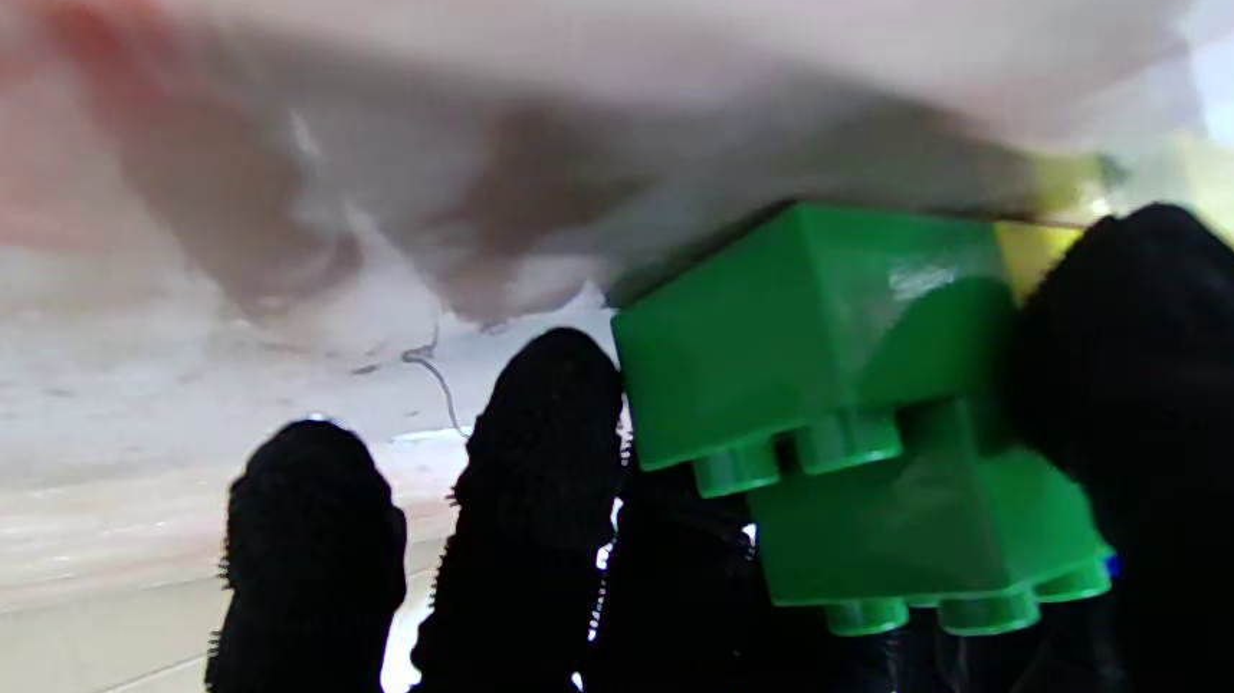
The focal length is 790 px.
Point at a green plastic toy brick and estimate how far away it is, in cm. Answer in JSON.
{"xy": [809, 352], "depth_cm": 7.2}
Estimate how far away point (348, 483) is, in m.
0.10
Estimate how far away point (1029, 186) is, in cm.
7.7
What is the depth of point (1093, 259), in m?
0.07
